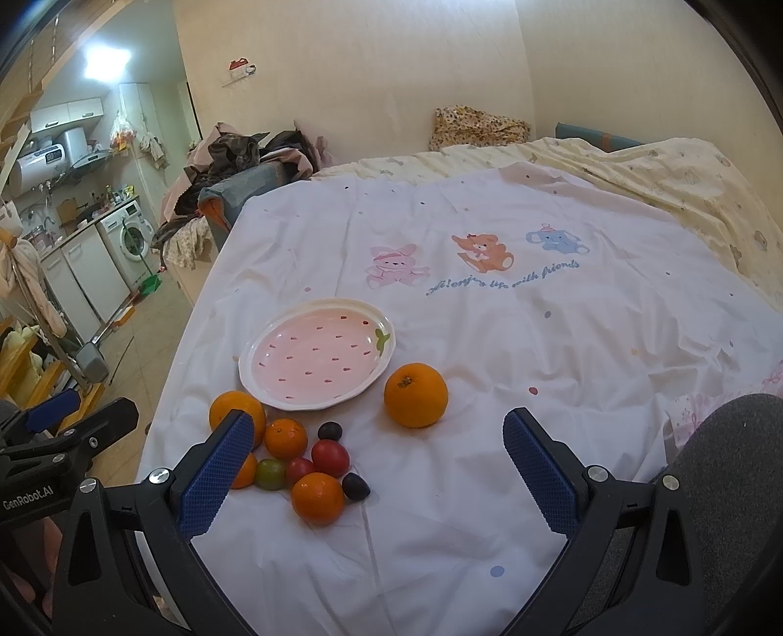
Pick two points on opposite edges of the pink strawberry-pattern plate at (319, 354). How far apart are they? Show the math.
True size ≈ 19.5 cm
Edges: (243, 384), (391, 324)
Size in pixels = sqrt((391 - 243)^2 + (384 - 324)^2) = 160 px
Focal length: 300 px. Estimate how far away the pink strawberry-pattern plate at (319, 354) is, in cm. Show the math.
Distance from the camera = focal length * true size / size in pixels = 300 * 19.5 / 160 = 36.6 cm
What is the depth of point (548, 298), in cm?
37.3
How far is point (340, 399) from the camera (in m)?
0.290
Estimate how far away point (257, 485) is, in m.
0.237
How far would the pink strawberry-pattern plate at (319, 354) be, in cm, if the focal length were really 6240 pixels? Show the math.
Distance from the camera = focal length * true size / size in pixels = 6240 * 19.5 / 160 = 760.5 cm
